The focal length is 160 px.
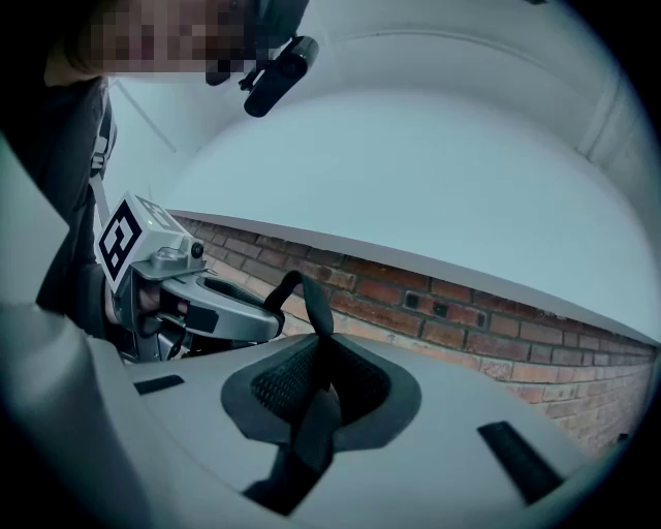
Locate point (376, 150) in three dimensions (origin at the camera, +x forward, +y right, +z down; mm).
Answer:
(401, 147, -329)

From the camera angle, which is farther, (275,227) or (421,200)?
(275,227)

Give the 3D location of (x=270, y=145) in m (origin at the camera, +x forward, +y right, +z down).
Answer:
(0.634, -0.280, -0.559)

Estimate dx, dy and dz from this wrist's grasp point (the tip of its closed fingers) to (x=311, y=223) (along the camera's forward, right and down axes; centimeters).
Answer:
(24.3, -3.0, -13.6)

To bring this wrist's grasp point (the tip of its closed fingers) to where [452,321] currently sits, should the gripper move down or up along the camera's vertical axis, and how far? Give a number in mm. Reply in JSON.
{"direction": "down", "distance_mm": 98}

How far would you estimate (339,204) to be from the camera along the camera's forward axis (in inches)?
13.80

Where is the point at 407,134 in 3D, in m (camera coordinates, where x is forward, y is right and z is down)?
(0.404, 0.266, -0.417)

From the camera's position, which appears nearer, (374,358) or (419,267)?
(374,358)

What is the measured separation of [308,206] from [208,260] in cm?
58.8

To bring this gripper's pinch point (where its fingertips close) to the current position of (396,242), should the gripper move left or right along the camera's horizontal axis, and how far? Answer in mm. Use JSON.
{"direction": "right", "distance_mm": 135}

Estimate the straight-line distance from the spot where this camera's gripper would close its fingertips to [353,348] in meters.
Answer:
0.03

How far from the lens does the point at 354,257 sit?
1.450ft

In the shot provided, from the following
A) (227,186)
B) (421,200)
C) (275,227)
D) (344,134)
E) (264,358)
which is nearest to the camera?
(264,358)

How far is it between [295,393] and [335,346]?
3.9cm

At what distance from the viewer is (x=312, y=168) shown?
1.439 feet

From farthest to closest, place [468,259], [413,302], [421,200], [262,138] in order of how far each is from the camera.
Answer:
[262,138]
[413,302]
[421,200]
[468,259]

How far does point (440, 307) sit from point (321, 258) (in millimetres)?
350

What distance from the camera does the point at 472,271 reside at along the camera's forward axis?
0.22 meters

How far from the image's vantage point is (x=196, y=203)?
2.110 ft

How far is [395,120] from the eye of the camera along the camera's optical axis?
18.19 inches

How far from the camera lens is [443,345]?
0.954 ft

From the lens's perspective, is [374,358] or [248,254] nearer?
[374,358]

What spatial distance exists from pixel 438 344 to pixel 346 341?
0.35 metres

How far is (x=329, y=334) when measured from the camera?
0.10 metres

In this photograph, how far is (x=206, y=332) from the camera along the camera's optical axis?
3.80 inches

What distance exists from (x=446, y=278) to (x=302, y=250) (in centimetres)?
41.0

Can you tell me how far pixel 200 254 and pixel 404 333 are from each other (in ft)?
1.36
